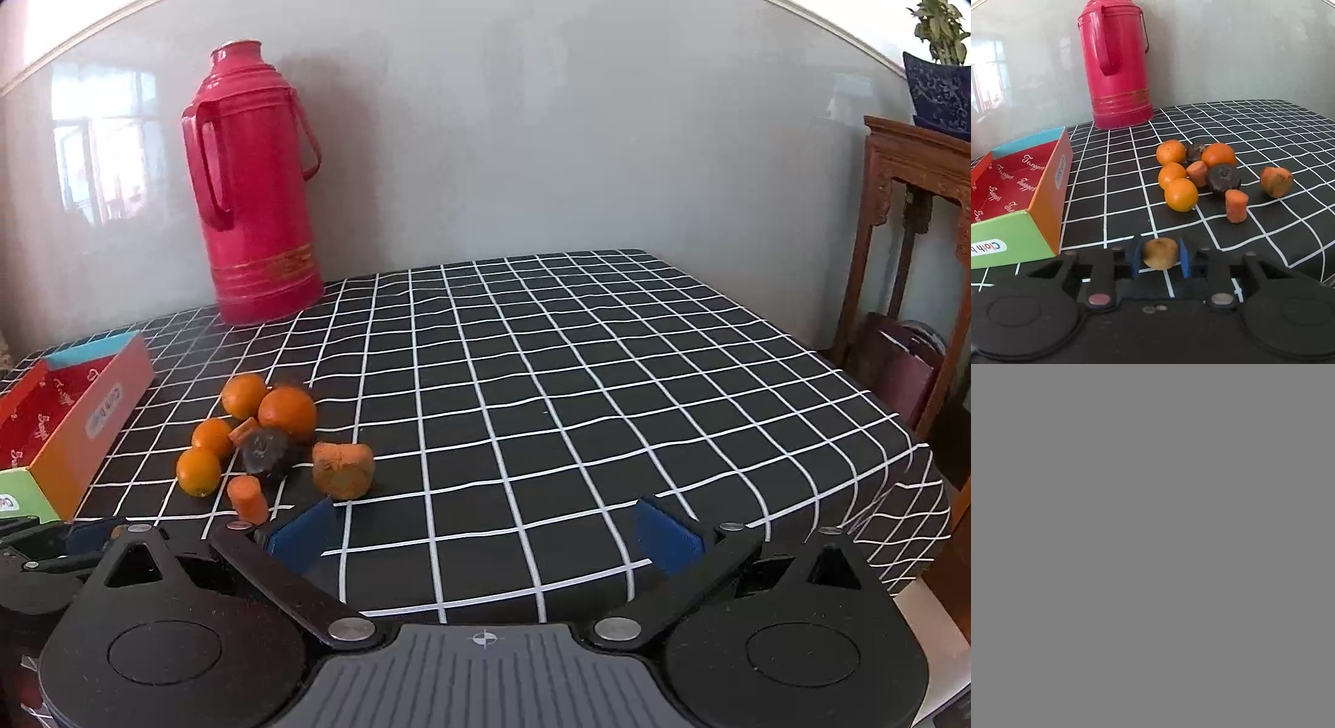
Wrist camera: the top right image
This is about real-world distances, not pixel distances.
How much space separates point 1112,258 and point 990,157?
1.169 feet

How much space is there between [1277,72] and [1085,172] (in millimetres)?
709

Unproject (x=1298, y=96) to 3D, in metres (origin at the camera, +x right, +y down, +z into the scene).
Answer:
(0.563, -0.343, 0.622)

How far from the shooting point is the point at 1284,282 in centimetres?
5.8

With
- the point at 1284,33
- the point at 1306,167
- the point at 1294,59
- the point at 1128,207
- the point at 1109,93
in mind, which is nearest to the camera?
the point at 1128,207

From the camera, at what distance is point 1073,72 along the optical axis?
19.06 inches

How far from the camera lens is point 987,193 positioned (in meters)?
0.269

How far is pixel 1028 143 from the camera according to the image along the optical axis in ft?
1.037

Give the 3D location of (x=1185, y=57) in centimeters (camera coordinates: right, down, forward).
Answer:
(8.9, -35.6, 51.6)

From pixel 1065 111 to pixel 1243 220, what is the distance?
541 mm

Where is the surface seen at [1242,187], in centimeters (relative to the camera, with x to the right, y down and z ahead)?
(10.0, 0.6, 21.7)

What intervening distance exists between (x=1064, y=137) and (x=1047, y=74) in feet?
1.077

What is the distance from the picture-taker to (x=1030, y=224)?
138 millimetres

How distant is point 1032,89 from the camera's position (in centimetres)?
47.8

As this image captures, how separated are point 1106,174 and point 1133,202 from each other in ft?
0.259

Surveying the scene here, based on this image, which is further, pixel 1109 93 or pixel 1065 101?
pixel 1065 101

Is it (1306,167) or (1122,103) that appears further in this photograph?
(1122,103)

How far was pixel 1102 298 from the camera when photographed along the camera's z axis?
0.059m

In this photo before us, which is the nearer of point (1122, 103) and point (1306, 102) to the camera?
point (1122, 103)

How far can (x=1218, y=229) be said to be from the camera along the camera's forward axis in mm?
173

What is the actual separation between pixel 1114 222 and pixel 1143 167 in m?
0.107

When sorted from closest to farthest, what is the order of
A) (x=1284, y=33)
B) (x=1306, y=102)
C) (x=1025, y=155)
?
(x=1025, y=155) → (x=1284, y=33) → (x=1306, y=102)

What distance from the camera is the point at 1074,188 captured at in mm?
261
